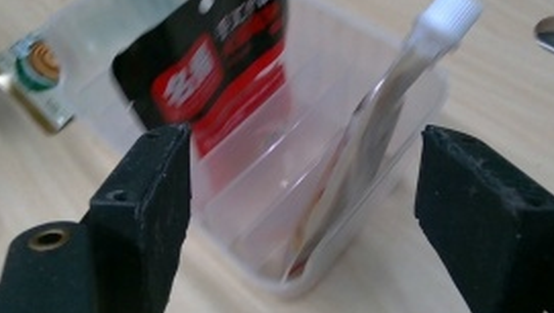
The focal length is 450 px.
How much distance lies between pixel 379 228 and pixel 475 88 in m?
0.139

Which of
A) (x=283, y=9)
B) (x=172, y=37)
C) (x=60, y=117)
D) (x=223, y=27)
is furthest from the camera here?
(x=60, y=117)

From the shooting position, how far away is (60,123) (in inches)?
13.80

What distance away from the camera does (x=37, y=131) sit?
0.352 metres

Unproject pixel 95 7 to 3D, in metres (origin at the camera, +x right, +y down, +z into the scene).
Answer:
(-0.128, -0.105, 0.301)

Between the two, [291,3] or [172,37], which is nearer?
[172,37]

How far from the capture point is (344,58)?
28.1 cm

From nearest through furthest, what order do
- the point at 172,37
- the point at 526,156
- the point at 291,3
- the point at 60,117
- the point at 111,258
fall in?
the point at 111,258 < the point at 172,37 < the point at 291,3 < the point at 526,156 < the point at 60,117

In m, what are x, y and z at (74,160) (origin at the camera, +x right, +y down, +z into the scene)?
(-0.154, 0.003, 0.334)

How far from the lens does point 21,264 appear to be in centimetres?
6.1

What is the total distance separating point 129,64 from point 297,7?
0.136 m

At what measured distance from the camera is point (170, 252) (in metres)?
0.083

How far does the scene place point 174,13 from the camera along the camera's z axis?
187 mm

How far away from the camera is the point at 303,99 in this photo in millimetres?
313

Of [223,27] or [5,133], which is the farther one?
[5,133]

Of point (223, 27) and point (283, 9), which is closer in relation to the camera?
point (223, 27)

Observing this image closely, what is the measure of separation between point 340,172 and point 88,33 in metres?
0.223

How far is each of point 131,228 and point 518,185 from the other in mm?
63

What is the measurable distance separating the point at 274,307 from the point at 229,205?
0.223ft

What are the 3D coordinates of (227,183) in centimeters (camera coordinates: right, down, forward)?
(-3.2, 1.7, 29.1)

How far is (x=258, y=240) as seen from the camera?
284 mm

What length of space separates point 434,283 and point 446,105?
13.4 cm

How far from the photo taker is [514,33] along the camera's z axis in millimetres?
366
